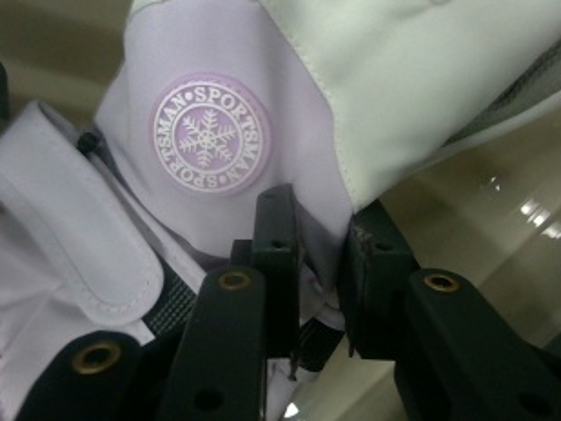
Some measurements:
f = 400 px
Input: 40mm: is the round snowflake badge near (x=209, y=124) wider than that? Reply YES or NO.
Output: NO.
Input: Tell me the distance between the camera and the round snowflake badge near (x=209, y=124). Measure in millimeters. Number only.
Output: 80
